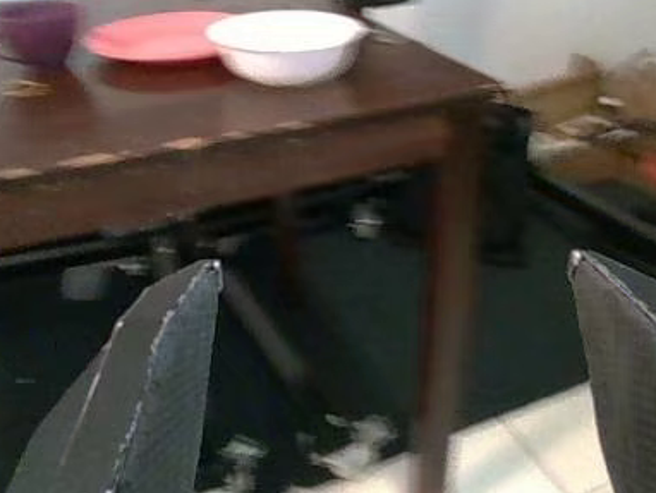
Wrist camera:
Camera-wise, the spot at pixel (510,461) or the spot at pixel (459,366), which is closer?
the spot at pixel (459,366)
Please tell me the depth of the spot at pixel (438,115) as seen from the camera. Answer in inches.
approximately 25 in
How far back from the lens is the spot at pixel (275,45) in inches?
approximately 28 in
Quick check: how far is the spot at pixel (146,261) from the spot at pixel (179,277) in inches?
approximately 52 in
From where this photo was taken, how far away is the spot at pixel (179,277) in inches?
approximately 4 in
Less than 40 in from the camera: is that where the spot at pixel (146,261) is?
no
